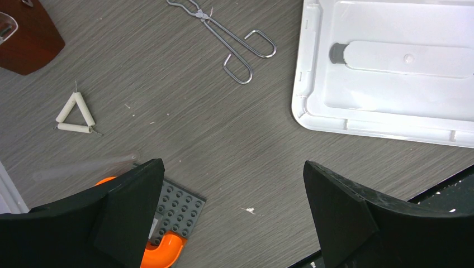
Q1. whats the distance gripper tips -> the small white triangle @ <75, 114>
A1. 351 mm

Q2. How much more forward travel do the fingers need to be level with the grey studded plate @ <179, 204>?
A2. 70 mm

Q3. Do we move right or left to line up with the grey studded plate @ <179, 204>?
A3. Left

